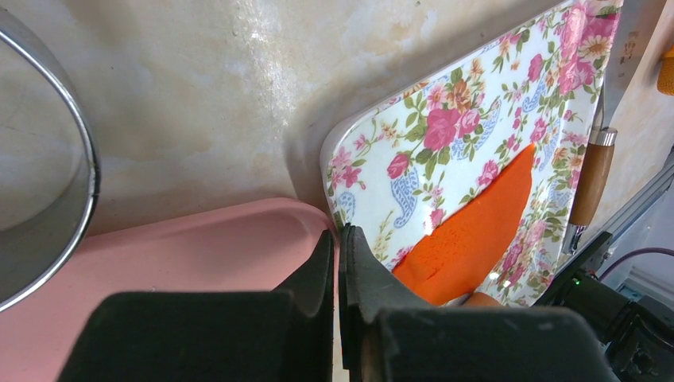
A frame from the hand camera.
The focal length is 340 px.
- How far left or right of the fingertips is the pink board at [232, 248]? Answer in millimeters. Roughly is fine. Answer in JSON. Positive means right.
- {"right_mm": -44}
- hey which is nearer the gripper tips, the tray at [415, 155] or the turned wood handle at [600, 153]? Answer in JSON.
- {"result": "tray"}
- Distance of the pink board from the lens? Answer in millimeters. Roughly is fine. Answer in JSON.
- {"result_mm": 136}
